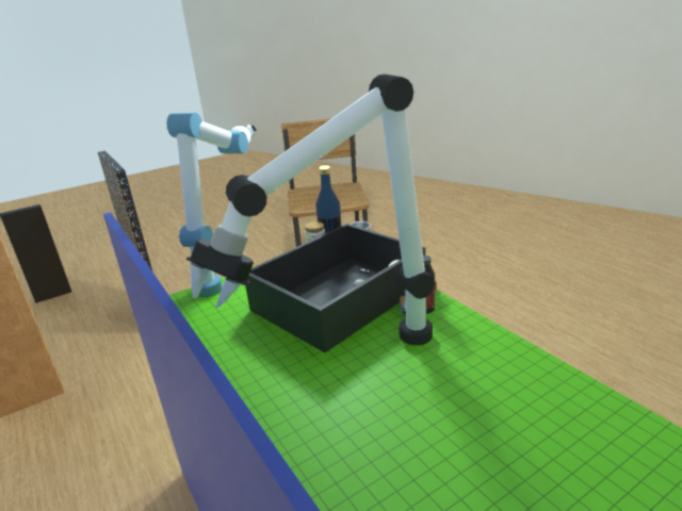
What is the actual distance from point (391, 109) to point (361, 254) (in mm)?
697

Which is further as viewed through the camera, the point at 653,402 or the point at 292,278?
the point at 653,402

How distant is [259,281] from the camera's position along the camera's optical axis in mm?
1285

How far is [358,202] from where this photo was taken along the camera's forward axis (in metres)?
2.739

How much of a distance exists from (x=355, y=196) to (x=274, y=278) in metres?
1.508

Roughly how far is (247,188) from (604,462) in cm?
77.6

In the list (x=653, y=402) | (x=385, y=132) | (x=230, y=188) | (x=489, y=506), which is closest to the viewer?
(x=489, y=506)

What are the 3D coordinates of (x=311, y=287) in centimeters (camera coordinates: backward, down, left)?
(-146.4, 9.5, 8.5)

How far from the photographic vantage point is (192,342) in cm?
77.3

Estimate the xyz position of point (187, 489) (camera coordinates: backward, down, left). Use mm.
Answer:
(-1707, 794, 523)

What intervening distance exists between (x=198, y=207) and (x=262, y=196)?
1.799 ft

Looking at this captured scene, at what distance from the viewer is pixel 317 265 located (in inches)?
59.61

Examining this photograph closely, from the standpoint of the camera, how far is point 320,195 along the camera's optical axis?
1533 mm

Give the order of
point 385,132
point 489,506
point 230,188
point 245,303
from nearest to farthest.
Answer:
point 489,506, point 230,188, point 385,132, point 245,303

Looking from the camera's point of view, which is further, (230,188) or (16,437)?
(16,437)

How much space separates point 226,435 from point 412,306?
0.565 metres

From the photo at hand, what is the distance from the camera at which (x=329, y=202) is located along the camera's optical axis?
1.525m

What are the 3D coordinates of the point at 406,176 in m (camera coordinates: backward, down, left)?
(-1.005, -0.159, -0.131)

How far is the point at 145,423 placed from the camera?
2.001m

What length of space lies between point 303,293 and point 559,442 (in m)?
0.769

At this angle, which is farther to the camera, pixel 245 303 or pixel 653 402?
pixel 653 402

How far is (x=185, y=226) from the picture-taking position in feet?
4.638

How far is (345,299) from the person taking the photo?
1.191 metres
